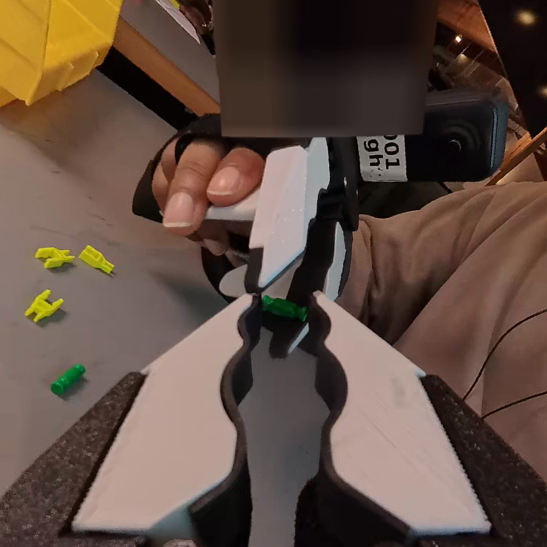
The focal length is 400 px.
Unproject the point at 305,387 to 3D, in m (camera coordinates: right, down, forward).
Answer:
(0.029, 0.103, 0.337)

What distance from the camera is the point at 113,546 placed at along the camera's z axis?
56mm

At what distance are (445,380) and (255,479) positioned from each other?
0.653 ft

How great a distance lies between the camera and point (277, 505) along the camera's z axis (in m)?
0.215

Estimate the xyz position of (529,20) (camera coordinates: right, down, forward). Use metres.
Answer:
(2.528, -2.394, 4.260)

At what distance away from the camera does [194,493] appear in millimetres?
63

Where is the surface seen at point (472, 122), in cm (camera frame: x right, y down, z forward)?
(10.1, -7.3, 21.3)

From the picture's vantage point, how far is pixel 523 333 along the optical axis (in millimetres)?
306

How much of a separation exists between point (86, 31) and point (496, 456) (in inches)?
19.07

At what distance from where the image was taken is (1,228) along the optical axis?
0.758 feet

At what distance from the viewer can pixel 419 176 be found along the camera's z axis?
0.798ft

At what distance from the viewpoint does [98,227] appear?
296mm

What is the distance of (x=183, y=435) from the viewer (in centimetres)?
7.6

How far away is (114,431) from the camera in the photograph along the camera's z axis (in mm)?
78
